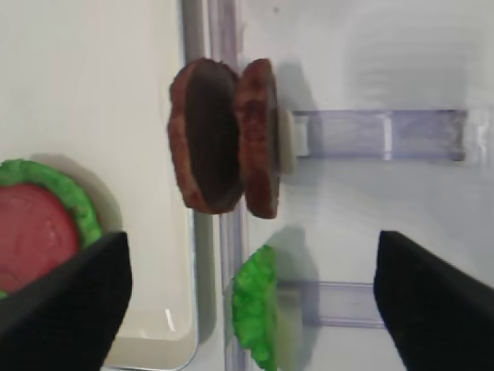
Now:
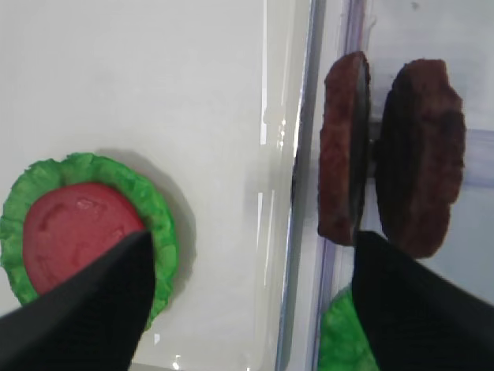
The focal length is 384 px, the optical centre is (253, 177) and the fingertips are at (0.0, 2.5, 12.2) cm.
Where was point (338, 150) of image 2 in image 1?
[177, 137]
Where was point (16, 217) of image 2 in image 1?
out of view
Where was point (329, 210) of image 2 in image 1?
[183, 186]
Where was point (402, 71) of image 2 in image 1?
[245, 70]
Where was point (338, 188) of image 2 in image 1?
[183, 167]
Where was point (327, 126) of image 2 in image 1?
[171, 120]
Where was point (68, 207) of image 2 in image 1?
[5, 206]
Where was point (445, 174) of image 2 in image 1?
[253, 148]
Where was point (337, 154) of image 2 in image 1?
[177, 141]
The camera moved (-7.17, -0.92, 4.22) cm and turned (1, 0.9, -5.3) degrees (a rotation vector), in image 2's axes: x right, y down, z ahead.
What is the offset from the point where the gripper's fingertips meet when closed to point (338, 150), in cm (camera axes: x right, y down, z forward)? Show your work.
Same point in image 1: (177, 137)
Lens distortion: small
Corrected for the turn = (177, 137) rotated by (-1, -0.9, 5.3) degrees = (175, 137)
Disparity in x = 175 - 338 = -163 px
Pixels from centre = 175 - 253 = -78 px
Depth = (focal length * move right - pixels from centre * move ahead) / disparity = (384 * (-7.17) - (-78) * 4.22) / (-163) = (-2753.28 - (-329.16)) / (-163) = -2424.12 / (-163) = 14.9 cm
Right of the camera = (x - centre x) * depth / focal length = (338 - 253) * 14.9 / 384 = 3.3 cm
Down from the camera = (y - centre y) * depth / focal length = (150 - 177) * 14.9 / 384 = -1.0 cm
Offset = (right, down, depth) - fingertips = (3.3, -1.0, 14.9) - (0.0, 2.5, 12.2) = (3.3, -3.5, 2.7) cm
Between the fingers? no
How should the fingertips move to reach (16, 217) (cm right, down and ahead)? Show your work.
Same point in image 1: out of view, so can't triangulate
Depth by eye ≈ 24.4 cm
Right of the camera ≈ -14.9 cm
Down from the camera ≈ 2.5 cm
Offset = (right, down, depth) - fingertips = (-14.9, 2.5, 24.4) - (0.0, 2.5, 12.2) = (-14.9, 0.0, 12.2) cm
Between the fingers? no
